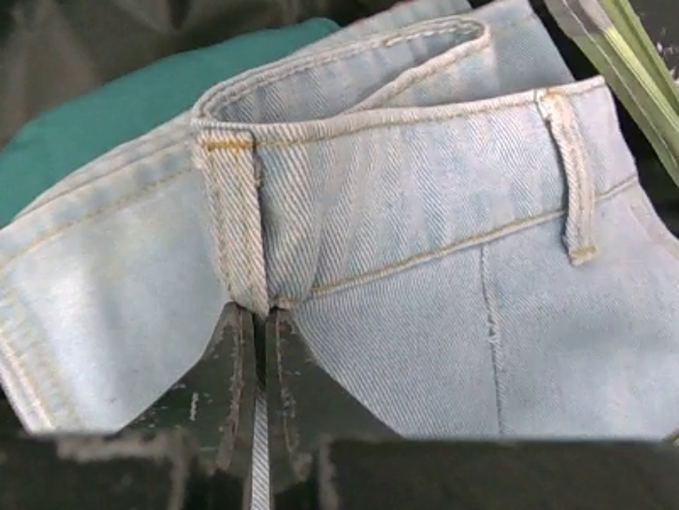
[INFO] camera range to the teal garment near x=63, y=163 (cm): 23
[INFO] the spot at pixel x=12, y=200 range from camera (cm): 23
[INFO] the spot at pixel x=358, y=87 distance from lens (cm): 20
